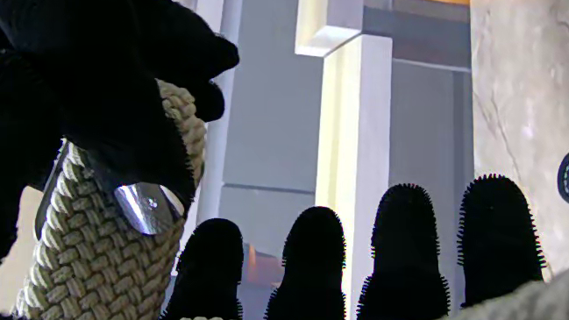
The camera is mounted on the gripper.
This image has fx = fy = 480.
The point at 98,255: more than 5.7 centimetres from the lens or not?
yes
What's the camera's distance to the point at 364,114? I need it in centimetres. No need to be exact. Say it as you would aloud.
forty-six centimetres
So which is further, the point at 60,53 or the point at 393,96?
the point at 393,96
Estimate how far from the lens the point at 531,174 is. I need it in centimetres. No need to be exact. Say it as you would aloud.
thirty-five centimetres
Need to know the nearer one: the point at 514,101 or the point at 439,122.
the point at 514,101
Between the point at 60,53 and the point at 393,96, how far is it? I need it in centimetres. No need to be exact. Say it as you would aloud.
forty-one centimetres
